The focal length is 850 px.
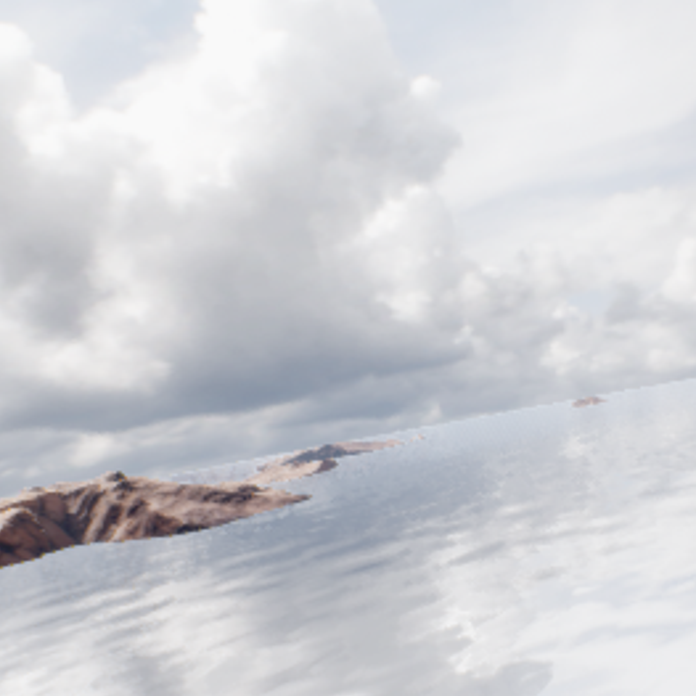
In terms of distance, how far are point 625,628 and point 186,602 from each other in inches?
1667

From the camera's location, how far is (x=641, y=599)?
4126 centimetres

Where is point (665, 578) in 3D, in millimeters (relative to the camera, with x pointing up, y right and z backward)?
(-13177, 17893, -44398)

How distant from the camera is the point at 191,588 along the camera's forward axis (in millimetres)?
76268

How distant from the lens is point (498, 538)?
68.9 metres

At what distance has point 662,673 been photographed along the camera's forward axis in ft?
100

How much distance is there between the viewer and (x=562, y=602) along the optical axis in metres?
44.3

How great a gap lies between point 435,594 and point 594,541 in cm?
1398

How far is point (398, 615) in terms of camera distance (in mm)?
49651

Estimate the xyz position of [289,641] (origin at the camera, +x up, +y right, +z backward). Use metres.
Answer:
(-17.48, -3.29, -48.88)

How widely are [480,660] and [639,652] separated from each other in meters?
7.57

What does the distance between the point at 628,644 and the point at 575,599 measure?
943cm

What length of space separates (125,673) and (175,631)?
9.22 m

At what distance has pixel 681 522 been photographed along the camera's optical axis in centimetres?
5911

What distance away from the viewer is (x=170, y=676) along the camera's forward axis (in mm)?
47053

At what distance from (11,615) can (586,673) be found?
215ft

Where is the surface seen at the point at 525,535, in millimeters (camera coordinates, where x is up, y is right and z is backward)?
(-15955, 14757, -67534)

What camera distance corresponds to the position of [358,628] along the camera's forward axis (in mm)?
48578
